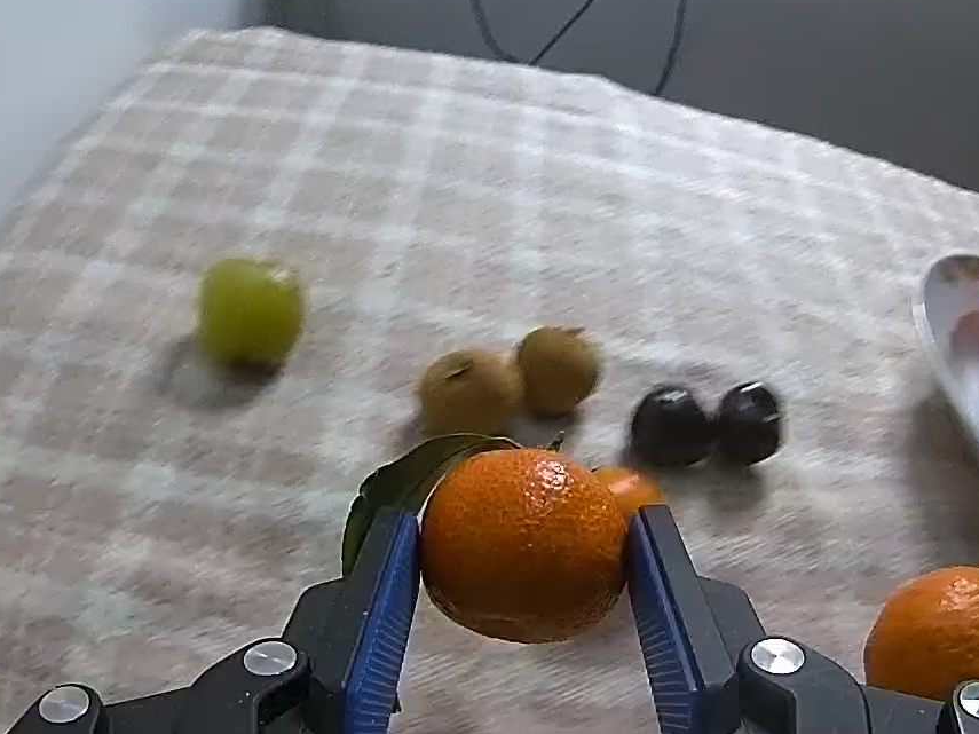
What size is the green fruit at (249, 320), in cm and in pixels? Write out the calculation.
Physical span ≈ 3.0 cm
Endpoints: (246, 363), (255, 260)
Span in pixels = √((255 - 246)² + (363 - 260)²) = 103 px
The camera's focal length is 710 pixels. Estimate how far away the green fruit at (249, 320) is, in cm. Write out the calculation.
Depth = focal length · physical span / span in pixels = 710 · 3.0 / 103 = 20.7 cm
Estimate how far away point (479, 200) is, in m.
0.280
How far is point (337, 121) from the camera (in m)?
0.303
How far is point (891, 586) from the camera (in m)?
0.183
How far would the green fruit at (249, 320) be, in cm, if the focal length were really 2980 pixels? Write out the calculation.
Depth = focal length · physical span / span in pixels = 2980 · 3.0 / 103 = 86.8 cm
